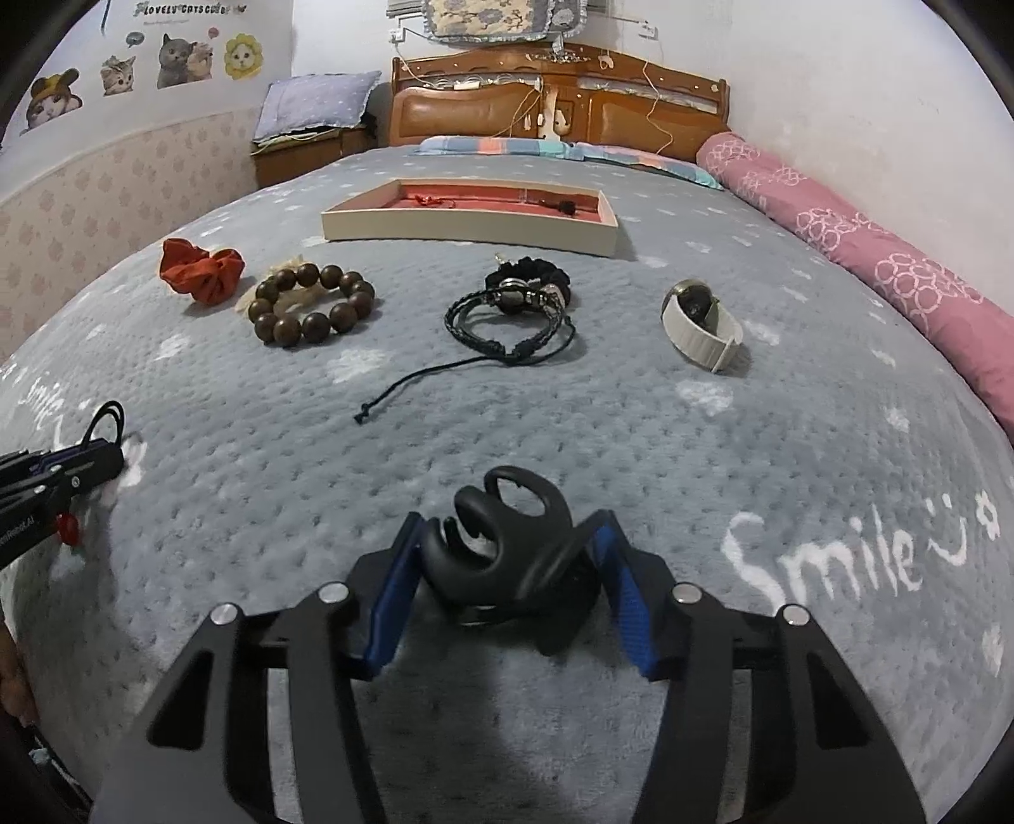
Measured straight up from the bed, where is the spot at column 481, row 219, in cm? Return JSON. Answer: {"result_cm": 2.0}
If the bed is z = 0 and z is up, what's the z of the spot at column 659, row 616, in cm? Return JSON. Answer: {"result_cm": 4.2}
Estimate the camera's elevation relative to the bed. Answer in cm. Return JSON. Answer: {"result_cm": 11.9}
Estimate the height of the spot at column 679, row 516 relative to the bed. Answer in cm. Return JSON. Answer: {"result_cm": 0.0}
